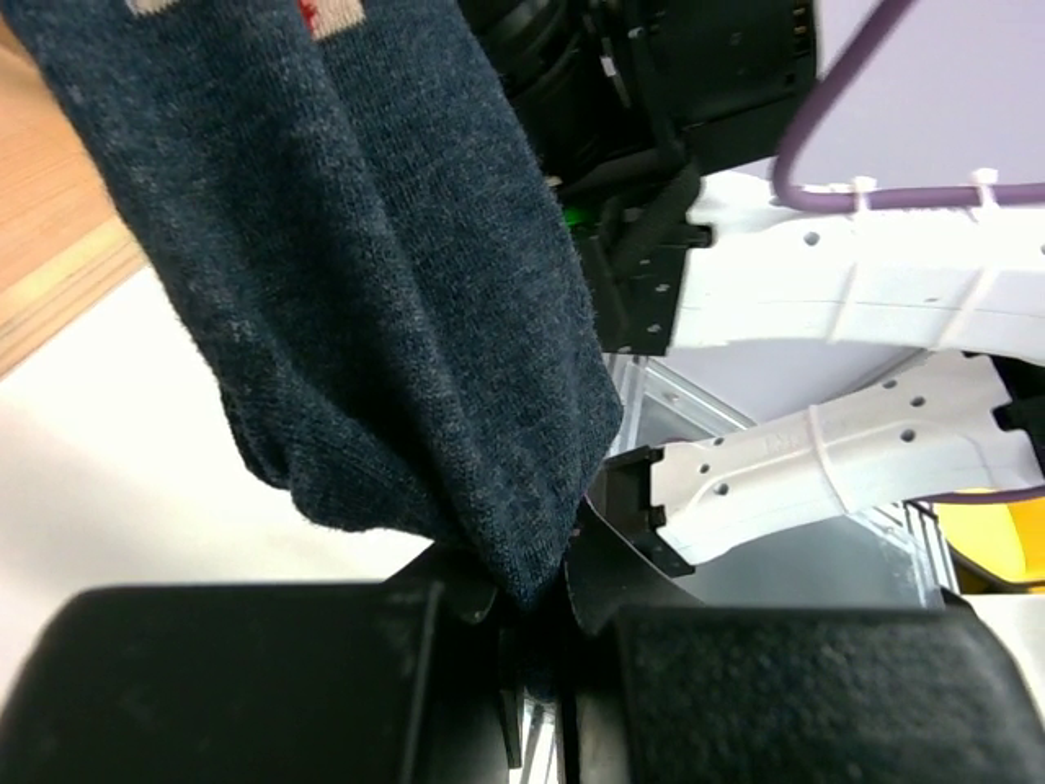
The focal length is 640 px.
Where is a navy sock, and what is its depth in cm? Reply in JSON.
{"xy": [338, 208], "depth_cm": 7.0}
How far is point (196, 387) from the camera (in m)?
0.452
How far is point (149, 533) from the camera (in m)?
0.387
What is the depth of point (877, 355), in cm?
67.6
